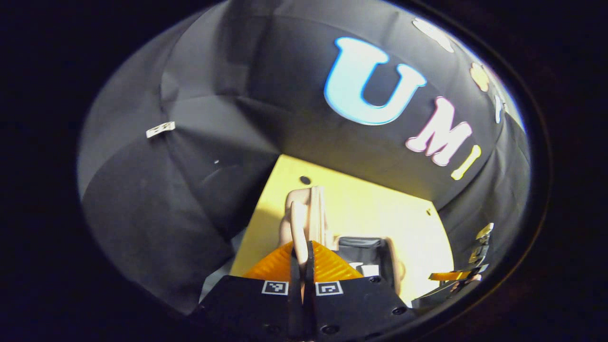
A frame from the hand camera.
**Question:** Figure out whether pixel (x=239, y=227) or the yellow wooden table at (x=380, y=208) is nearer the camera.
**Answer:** the yellow wooden table at (x=380, y=208)

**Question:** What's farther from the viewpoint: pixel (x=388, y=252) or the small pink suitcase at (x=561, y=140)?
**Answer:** I'd need a view that shows the small pink suitcase, and this one doesn't.

